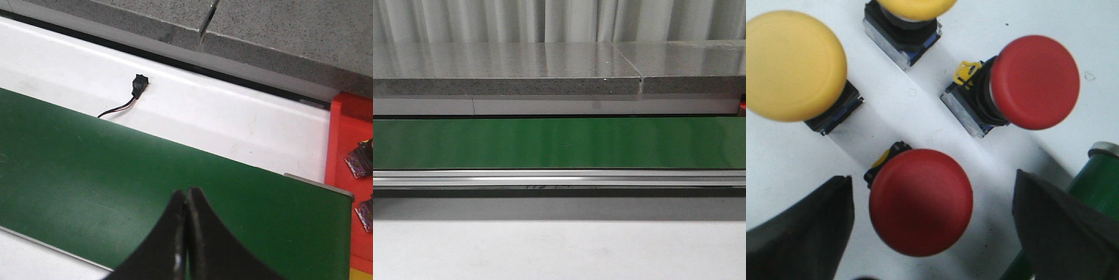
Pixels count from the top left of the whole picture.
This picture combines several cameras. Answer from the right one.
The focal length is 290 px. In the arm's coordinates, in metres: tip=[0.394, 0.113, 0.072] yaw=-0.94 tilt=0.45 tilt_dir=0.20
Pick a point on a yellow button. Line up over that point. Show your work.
Yellow button: at (793, 66)
Going straight down, the gripper lands at: (931, 210)
Offset right in the picture ≈ -0.052 m
Offset up in the picture ≈ 0.051 m
Picture right, in the arm's axes = (cos(yaw), sin(yaw)) = (cos(-0.94), sin(-0.94)) = (0.590, -0.808)
Picture up, in the arm's axes = (-sin(yaw), cos(yaw)) = (0.808, 0.590)
Move = offset right × picture right + offset up × picture up = -0.052 × (0.590, -0.808) + 0.051 × (0.808, 0.590) = (0.011, 0.072) m
Target = tip + move = (0.394, 0.113) + (0.011, 0.072) = (0.405, 0.185) m
Distance to move = √(0.011² + 0.072²) = 0.073 m
Lined up already (within 0.02 m)? 0.073 ≥ 0.02, so no
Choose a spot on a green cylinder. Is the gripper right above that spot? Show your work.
Green cylinder: at (1095, 187)
Going straight down, the gripper lands at: (931, 210)
Offset right in the picture ≈ 0.073 m
Offset up in the picture ≈ 0.010 m
Picture right, in the arm's axes = (cos(yaw), sin(yaw)) = (cos(-0.94), sin(-0.94)) = (0.590, -0.808)
Picture up, in the arm's axes = (-sin(yaw), cos(yaw)) = (0.808, 0.590)
Move = offset right × picture right + offset up × picture up = 0.073 × (0.590, -0.808) + 0.010 × (0.808, 0.590) = (0.051, -0.053) m
Target = tip + move = (0.394, 0.113) + (0.051, -0.053) = (0.445, 0.060) m
Distance to move = √(0.051² + (-0.053)²) = 0.074 m
Lined up (within 0.02 m)? 0.074 ≥ 0.02, so no
